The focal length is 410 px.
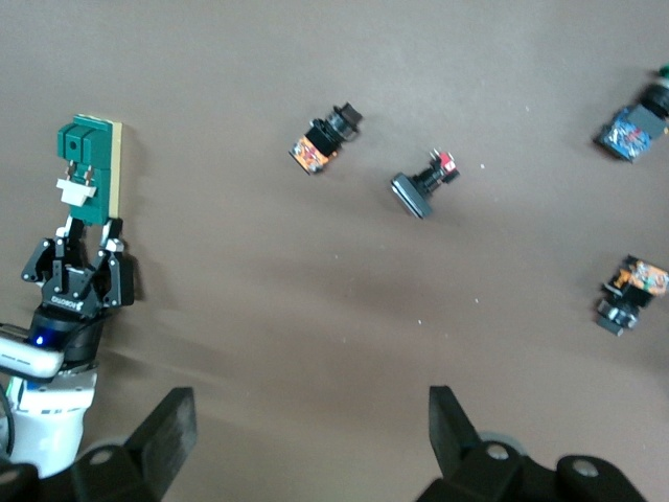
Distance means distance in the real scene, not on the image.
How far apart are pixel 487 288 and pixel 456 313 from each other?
1.76 inches

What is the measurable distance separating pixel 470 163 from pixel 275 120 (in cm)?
21.0

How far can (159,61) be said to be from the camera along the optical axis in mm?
439

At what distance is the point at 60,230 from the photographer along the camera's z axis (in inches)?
19.48

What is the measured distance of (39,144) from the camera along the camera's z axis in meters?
0.50

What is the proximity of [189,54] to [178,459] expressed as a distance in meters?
0.42

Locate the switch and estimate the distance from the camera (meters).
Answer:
[90, 157], 0.438 meters

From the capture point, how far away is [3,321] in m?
0.59

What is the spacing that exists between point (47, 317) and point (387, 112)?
1.471 ft

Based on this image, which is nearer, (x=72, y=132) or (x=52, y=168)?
(x=72, y=132)

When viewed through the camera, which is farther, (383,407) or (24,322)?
(24,322)

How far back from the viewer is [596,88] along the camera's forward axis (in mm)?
371

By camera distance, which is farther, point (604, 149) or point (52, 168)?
point (52, 168)

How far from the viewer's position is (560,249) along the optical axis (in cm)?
41.6

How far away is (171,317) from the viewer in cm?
53.1

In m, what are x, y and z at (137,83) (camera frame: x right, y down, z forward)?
(-0.225, -0.191, 0.451)

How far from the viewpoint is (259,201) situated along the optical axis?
0.46m

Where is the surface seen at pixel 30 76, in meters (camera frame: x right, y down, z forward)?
(-0.362, -0.207, 0.473)
